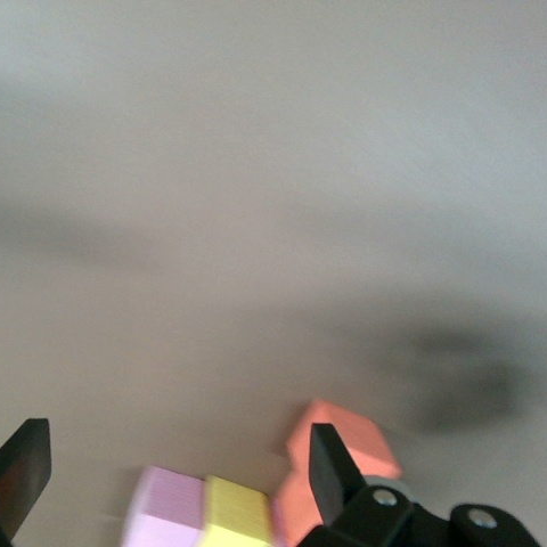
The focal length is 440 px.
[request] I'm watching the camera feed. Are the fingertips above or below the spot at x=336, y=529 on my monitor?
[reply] In the photo, the fingertips are above the spot at x=336, y=529.
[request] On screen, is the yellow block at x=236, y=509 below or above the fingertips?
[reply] In the image, the yellow block at x=236, y=509 is below the fingertips.
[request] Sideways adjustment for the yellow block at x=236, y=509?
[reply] It comes to 1.4 inches to the right.
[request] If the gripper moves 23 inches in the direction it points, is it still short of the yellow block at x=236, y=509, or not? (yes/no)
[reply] No.
